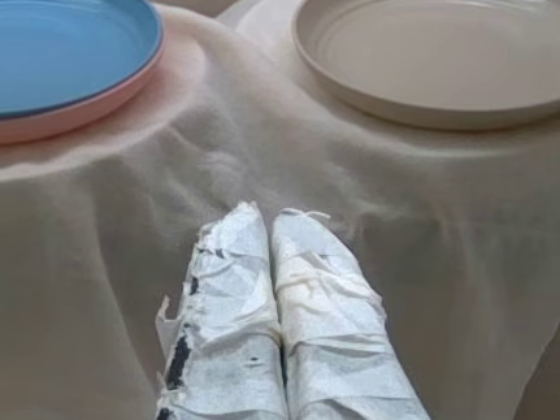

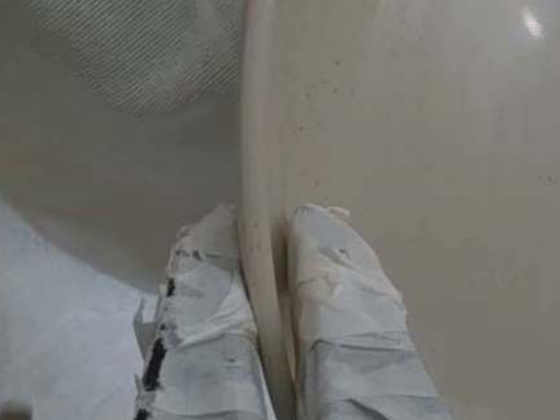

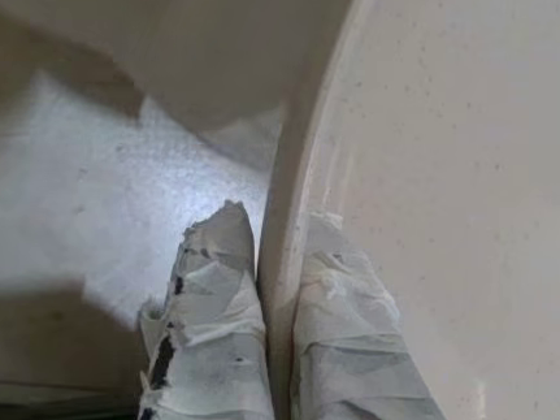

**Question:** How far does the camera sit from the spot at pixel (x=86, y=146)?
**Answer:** 0.633 meters

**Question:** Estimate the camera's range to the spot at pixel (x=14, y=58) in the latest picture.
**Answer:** 0.609 meters

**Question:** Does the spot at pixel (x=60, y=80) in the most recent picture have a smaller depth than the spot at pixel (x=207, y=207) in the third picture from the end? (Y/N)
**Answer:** N

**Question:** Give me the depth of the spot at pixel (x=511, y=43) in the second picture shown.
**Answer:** 0.170 meters

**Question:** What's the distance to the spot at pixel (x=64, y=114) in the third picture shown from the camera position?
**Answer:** 0.625 meters

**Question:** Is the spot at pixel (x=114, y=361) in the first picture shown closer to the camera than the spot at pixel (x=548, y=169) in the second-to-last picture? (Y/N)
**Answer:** N

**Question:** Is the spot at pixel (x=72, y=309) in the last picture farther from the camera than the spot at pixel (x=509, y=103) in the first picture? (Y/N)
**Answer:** Y

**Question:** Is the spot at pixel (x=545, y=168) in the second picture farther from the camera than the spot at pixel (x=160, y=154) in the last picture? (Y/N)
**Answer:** N

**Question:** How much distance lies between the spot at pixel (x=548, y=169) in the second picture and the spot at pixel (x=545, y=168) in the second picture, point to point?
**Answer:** 0.001 meters

